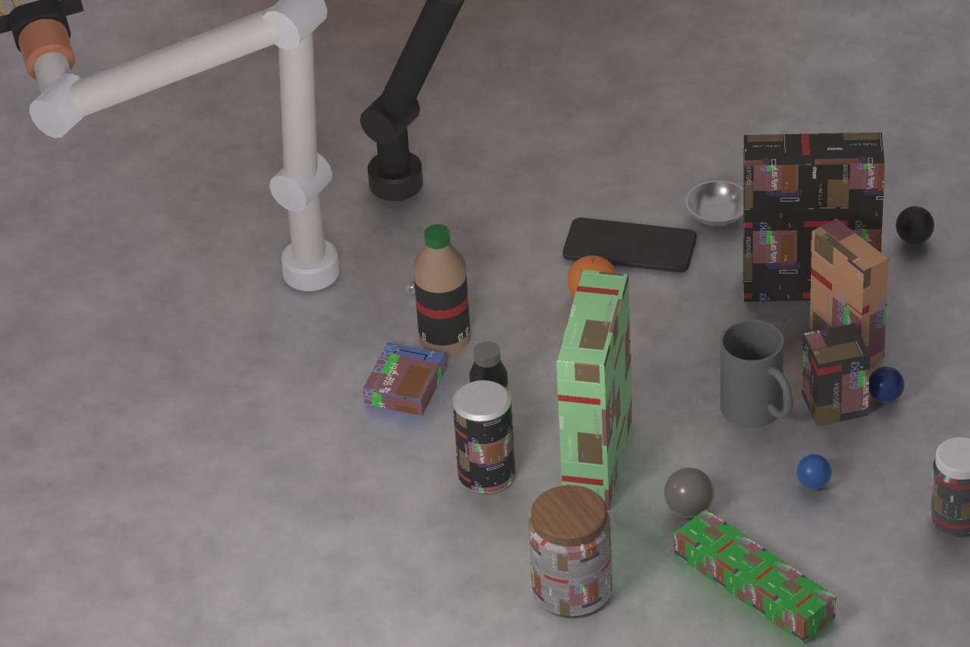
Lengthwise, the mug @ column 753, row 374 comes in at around 0.12 m.
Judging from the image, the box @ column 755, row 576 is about 0.20 m long.
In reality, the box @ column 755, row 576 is 0.06 m wide.
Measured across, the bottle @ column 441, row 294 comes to 0.06 m.
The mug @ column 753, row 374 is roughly 0.08 m across.
